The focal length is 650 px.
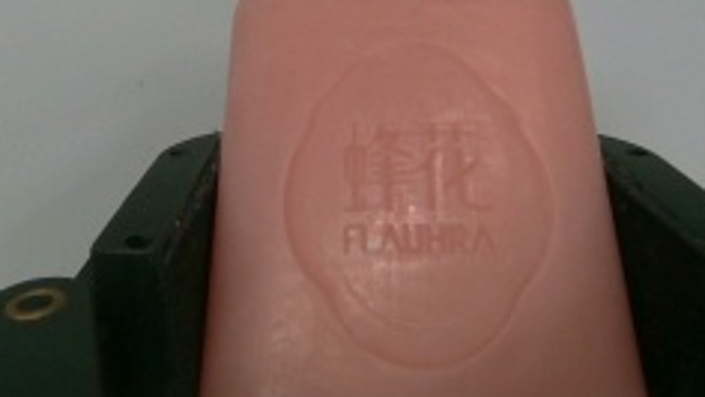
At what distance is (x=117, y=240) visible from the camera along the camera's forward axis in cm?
7.1

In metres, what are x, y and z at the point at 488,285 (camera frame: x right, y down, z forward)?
(0.016, 0.010, 0.078)

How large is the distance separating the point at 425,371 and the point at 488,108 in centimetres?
3.4

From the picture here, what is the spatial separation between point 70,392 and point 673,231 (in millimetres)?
65

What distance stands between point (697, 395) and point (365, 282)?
39 mm

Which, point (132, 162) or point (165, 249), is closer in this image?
point (165, 249)

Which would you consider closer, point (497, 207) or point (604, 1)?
point (497, 207)

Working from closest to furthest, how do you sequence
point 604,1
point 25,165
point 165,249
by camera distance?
point 165,249 → point 25,165 → point 604,1

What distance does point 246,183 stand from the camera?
0.274 feet

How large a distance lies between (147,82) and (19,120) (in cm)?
3.0

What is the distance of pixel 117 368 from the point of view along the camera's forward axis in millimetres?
73

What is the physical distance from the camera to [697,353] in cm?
7.4

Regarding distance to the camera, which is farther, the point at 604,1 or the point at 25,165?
the point at 604,1

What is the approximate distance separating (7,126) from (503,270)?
0.392 feet

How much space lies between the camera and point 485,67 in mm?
88

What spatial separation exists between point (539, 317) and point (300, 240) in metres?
0.03

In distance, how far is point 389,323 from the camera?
3.01 inches

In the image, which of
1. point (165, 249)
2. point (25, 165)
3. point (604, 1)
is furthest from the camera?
point (604, 1)

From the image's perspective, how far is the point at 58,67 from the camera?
15.1cm

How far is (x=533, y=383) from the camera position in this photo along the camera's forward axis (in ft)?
0.25

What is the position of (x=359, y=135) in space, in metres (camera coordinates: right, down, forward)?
(0.001, -0.008, 0.084)

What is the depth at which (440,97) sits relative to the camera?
0.281ft

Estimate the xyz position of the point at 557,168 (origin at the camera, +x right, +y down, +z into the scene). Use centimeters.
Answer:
(2.6, -0.4, 8.4)
